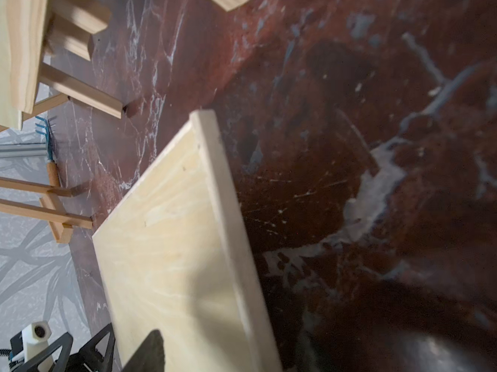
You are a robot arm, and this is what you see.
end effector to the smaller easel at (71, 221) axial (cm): 31.9
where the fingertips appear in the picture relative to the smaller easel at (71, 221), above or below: below
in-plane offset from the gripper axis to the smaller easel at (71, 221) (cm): left 28.0, down 14.8
